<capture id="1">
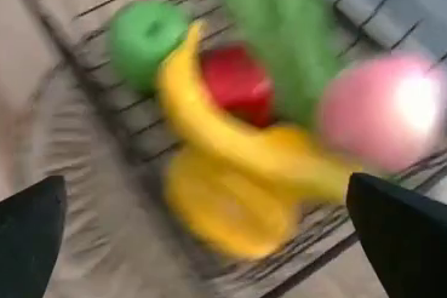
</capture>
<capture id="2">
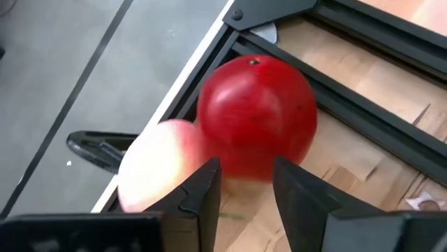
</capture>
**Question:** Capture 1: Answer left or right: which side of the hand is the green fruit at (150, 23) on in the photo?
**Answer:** Left.

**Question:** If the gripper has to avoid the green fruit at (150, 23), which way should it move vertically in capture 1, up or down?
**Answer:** Down.

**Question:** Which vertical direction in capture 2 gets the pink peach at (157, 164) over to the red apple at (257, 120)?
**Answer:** Up.

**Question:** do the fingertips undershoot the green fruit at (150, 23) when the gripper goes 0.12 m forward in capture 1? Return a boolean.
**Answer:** True

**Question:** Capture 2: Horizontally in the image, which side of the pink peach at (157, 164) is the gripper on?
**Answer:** Right.

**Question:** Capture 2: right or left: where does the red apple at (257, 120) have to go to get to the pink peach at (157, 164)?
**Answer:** Left.

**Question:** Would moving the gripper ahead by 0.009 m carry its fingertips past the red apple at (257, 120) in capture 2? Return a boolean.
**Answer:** False

